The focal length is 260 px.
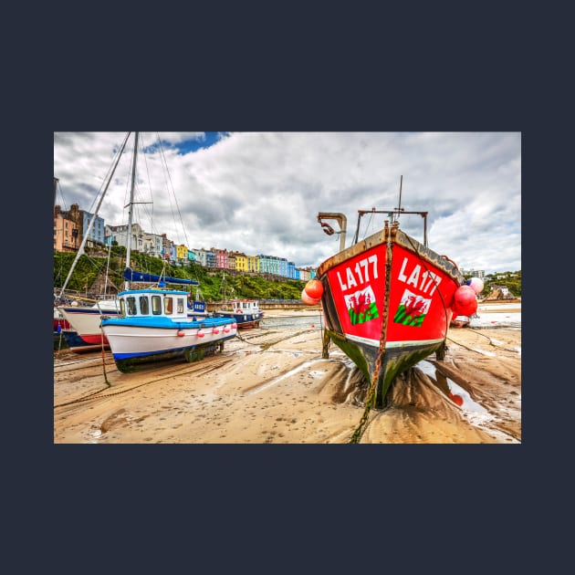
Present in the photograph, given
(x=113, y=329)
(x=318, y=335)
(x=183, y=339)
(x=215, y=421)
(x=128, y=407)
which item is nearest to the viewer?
(x=215, y=421)

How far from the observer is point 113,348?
7.34 metres

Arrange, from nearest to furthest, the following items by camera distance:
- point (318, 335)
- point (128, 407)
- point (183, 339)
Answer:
1. point (128, 407)
2. point (183, 339)
3. point (318, 335)

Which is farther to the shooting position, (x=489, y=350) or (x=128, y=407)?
(x=489, y=350)

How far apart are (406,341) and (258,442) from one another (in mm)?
2966

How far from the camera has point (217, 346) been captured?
36.0ft

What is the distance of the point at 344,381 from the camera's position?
251 inches

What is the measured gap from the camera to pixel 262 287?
64.9m

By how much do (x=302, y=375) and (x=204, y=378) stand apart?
262 centimetres

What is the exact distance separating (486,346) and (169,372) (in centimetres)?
1200

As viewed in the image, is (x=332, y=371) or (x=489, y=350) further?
(x=489, y=350)

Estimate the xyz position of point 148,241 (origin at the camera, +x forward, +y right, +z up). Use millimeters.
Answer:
(57562, -30840, 10213)

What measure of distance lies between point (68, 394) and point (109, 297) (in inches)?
650

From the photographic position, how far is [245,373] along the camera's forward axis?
7.21m

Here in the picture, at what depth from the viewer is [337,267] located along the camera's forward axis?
16.8 ft

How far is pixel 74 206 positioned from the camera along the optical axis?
27.1 feet

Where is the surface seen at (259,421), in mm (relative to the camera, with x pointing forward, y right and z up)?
(4188, -449, -2155)

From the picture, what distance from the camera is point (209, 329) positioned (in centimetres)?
951

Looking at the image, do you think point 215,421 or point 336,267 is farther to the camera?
point 336,267

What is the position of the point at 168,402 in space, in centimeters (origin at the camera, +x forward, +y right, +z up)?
(523, -240, -231)

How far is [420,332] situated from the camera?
15.8ft

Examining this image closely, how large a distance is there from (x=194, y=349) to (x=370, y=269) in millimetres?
6971

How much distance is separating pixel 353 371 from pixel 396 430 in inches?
133
